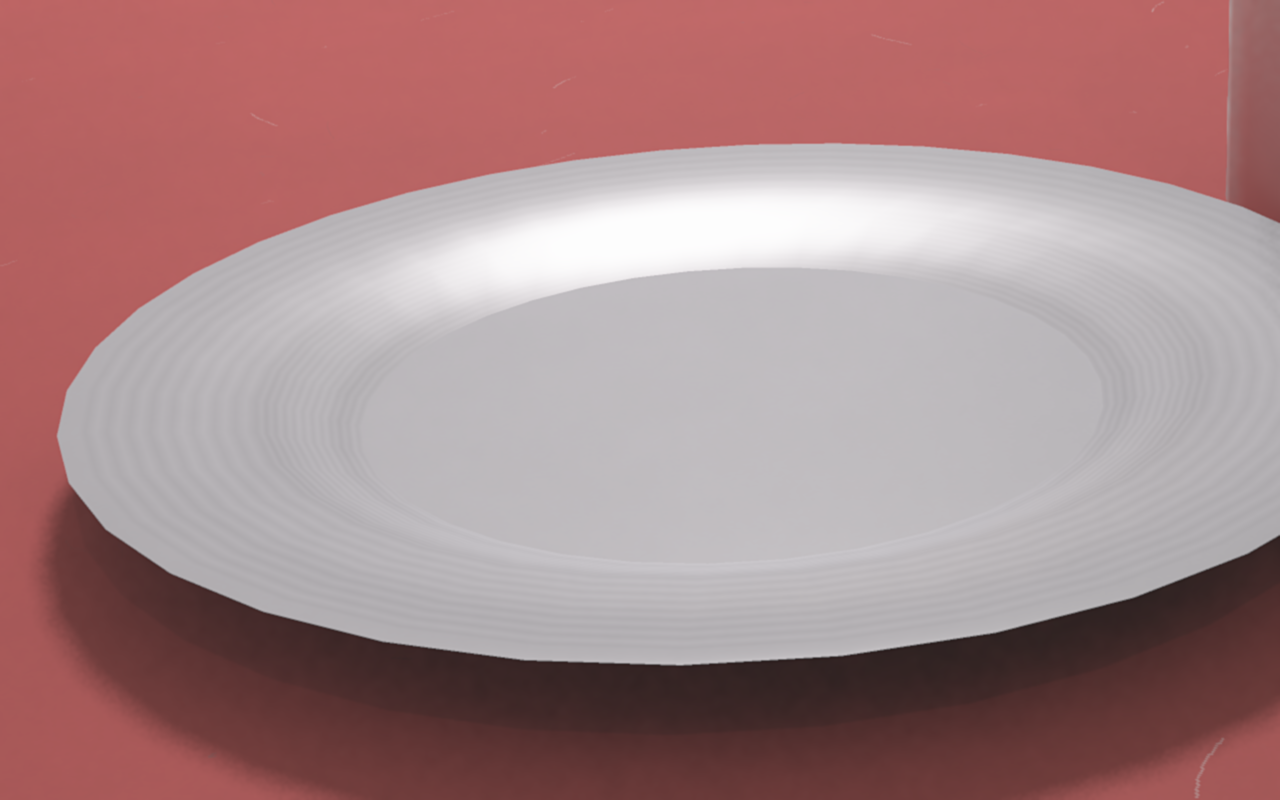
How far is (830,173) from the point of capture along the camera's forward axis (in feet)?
1.271

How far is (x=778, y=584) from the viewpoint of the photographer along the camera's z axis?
0.796 feet

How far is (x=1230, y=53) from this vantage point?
0.382 metres

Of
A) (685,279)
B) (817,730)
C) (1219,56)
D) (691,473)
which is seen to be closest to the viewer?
(817,730)

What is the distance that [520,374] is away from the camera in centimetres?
32.7

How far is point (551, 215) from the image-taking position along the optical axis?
1.245 ft

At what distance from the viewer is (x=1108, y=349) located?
1.041 ft

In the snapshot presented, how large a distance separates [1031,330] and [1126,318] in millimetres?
16

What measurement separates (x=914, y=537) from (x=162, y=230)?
0.709 feet

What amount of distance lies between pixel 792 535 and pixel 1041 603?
1.92 inches

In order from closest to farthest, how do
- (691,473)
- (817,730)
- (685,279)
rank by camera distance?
(817,730) → (691,473) → (685,279)

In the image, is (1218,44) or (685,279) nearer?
(685,279)

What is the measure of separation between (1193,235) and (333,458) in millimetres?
149

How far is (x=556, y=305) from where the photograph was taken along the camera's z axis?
35.5 cm

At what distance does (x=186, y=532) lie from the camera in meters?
0.260

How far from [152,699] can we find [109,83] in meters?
0.334

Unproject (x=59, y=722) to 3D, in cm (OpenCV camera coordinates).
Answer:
(-7.0, 3.9, 24.5)

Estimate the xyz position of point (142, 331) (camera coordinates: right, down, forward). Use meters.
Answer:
(-0.080, -0.011, 0.328)

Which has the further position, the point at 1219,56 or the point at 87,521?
the point at 1219,56

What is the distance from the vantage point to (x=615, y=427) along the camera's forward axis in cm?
30.5

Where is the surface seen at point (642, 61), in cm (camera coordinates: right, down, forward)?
(0.1, -8.9, 53.2)

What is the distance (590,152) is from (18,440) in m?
0.169
